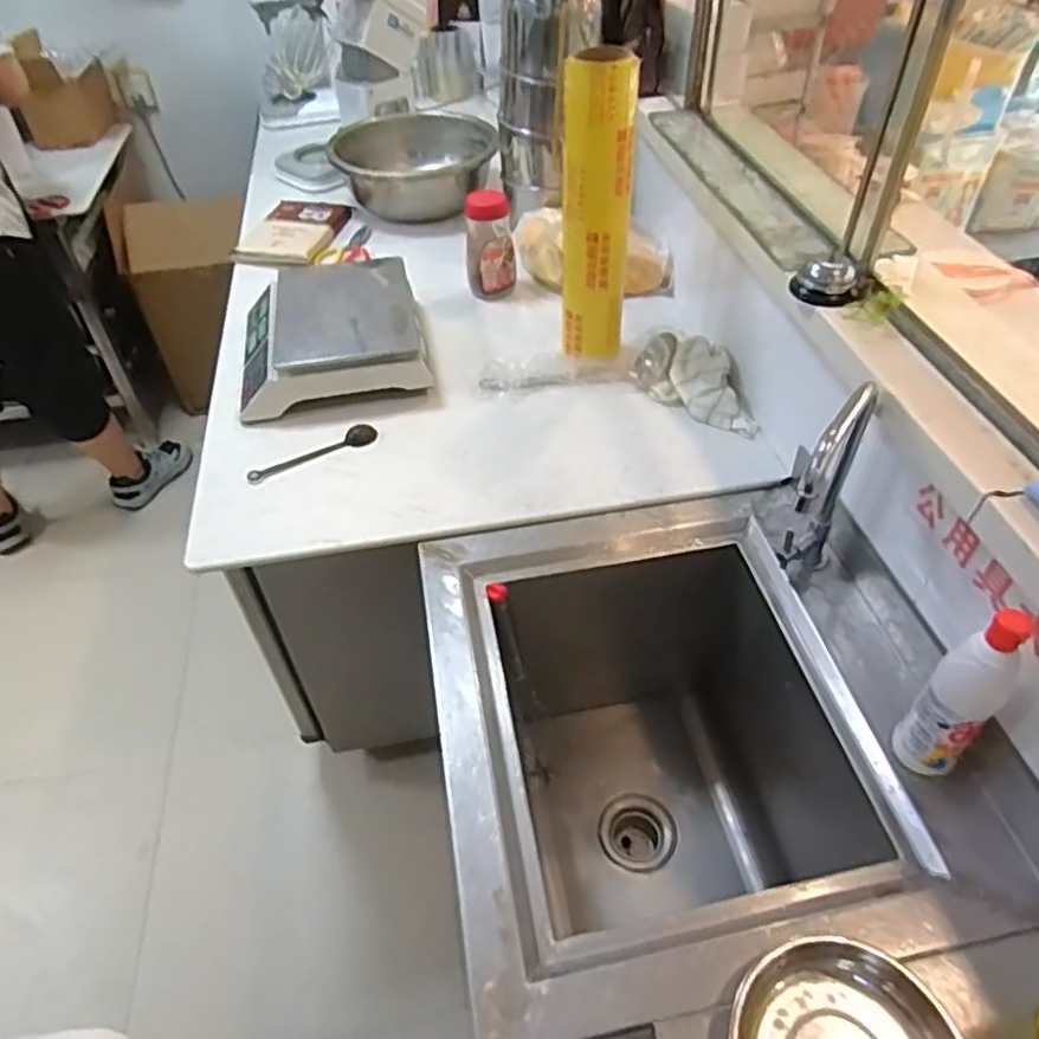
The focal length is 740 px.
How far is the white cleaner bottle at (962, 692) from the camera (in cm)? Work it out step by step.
Edge pixels: (1028, 614), (904, 768)
Real size across the line of sight ~ 19.2 cm
Apparent size = sqrt((1028 - 904)**2 + (768 - 614)**2) = 198 px
Depth = focal length * real size / apparent size = 740 * 19.2 / 198 = 71.8 cm
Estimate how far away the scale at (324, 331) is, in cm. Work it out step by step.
Edge pixels: (244, 351), (420, 317)
Real size across the line of sight ~ 32.5 cm
Apparent size = sqrt((420 - 244)**2 + (351 - 317)**2) = 179 px
Depth = focal length * real size / apparent size = 740 * 32.5 / 179 = 134.4 cm
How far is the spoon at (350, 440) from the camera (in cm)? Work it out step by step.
Edge pixels: (247, 480), (376, 429)
Real size across the line of sight ~ 21.9 cm
Apparent size = sqrt((376 - 247)**2 + (480 - 429)**2) = 139 px
Depth = focal length * real size / apparent size = 740 * 21.9 / 139 = 116.6 cm
